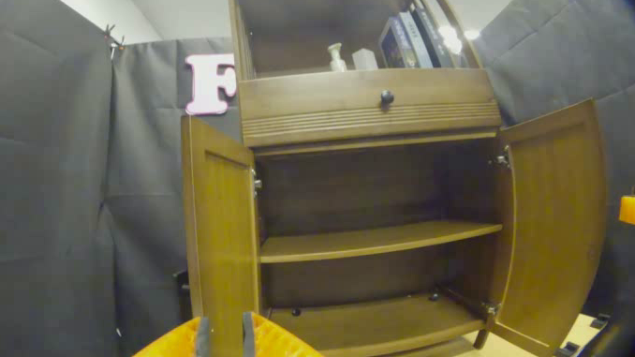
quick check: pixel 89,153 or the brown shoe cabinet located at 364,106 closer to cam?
brown shoe cabinet located at 364,106
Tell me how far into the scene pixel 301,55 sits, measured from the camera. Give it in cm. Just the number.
100.8
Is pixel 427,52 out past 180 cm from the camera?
nope
